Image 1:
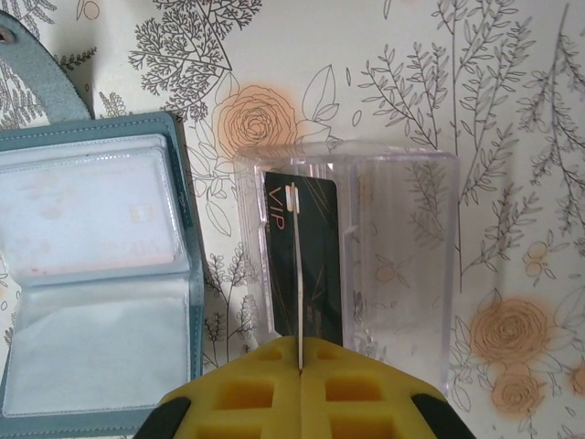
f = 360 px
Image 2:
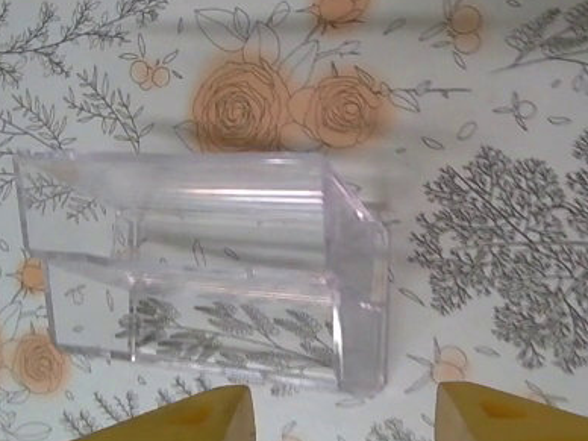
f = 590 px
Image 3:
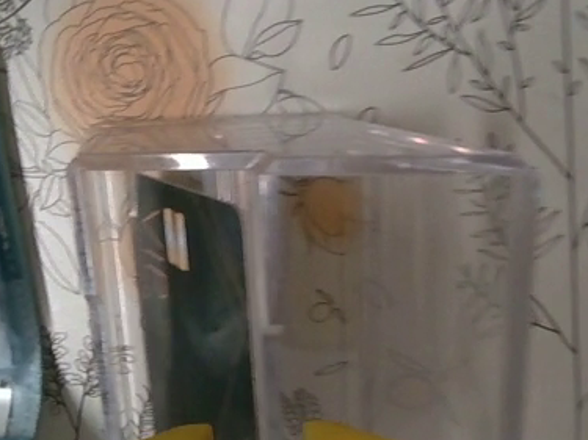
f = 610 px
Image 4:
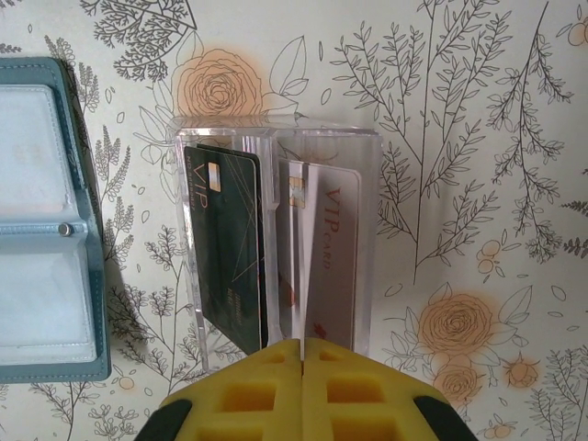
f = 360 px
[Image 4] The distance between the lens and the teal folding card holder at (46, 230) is 17.0 cm.
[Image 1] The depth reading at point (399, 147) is 17.0 cm.
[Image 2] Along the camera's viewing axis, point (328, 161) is 21.3 cm out.
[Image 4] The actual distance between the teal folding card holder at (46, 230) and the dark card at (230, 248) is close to 9.7 cm.
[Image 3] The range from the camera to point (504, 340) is 14.3 cm.
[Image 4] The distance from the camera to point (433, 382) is 21.3 cm.
